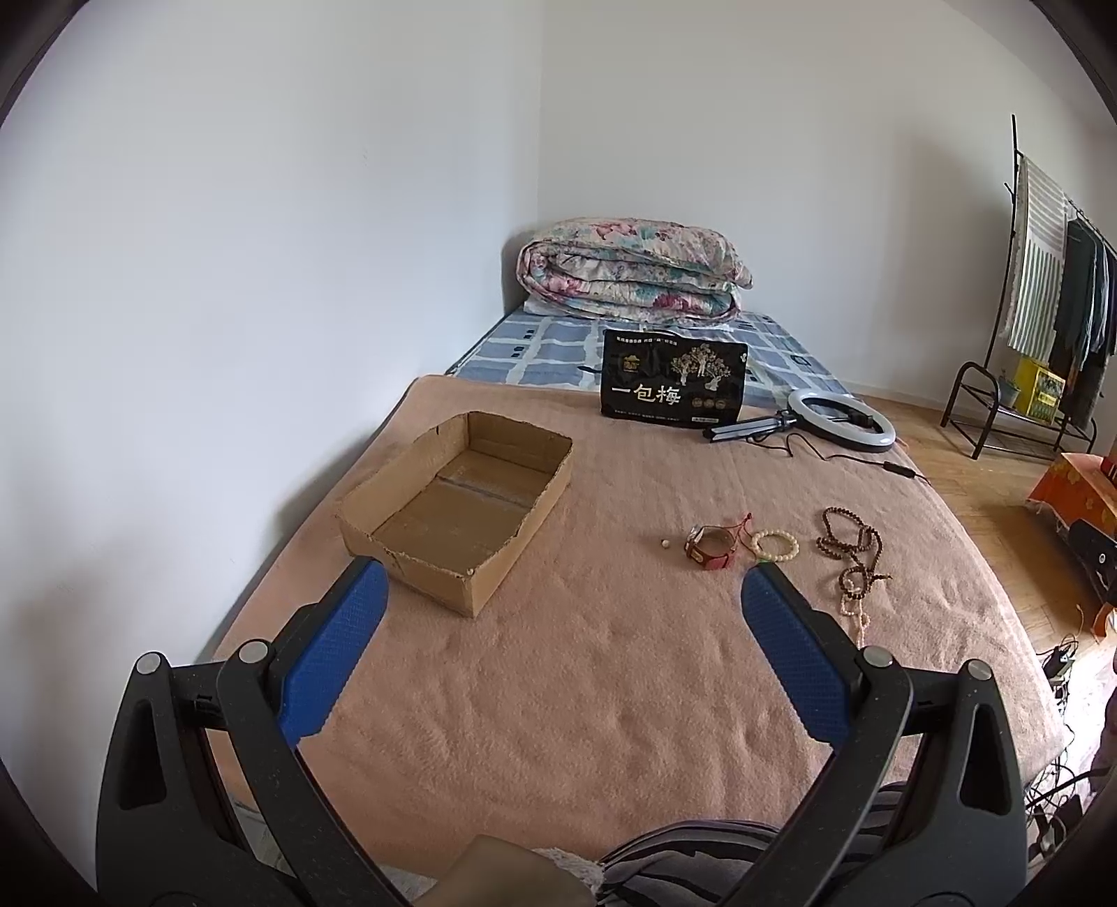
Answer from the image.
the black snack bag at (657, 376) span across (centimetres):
14.9
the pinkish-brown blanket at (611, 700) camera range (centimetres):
30.6
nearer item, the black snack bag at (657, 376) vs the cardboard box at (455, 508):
cardboard box
